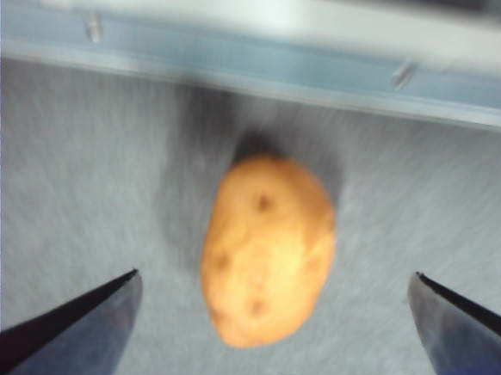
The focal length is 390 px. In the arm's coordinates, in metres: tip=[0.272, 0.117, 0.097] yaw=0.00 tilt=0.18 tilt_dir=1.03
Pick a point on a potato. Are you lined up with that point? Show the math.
Potato: at (268, 248)
Going straight down, the gripper lands at: (275, 251)
Error right in the picture ≈ -0.003 m
Error up in the picture ≈ 0.001 m
Picture right, in the arm's axes = (cos(yaw), sin(yaw)) = (cos(0.00), sin(0.00)) = (1.000, 0.000)
Picture up, in the arm's axes = (-sin(yaw), cos(yaw)) = (0.000, 1.000)
Move = error right × picture right + error up × picture up = -0.003 × (1.000, 0.000) + 0.001 × (0.000, 1.000) = (-0.003, 0.001) m
Goal = tip + move = (0.272, 0.117) + (-0.003, 0.001) = (0.269, 0.118) m
Length of the move = √((-0.003)² + 0.001²) = 0.003 m
Lined up (within 0.02 m)? 0.003 < 0.02, so yes
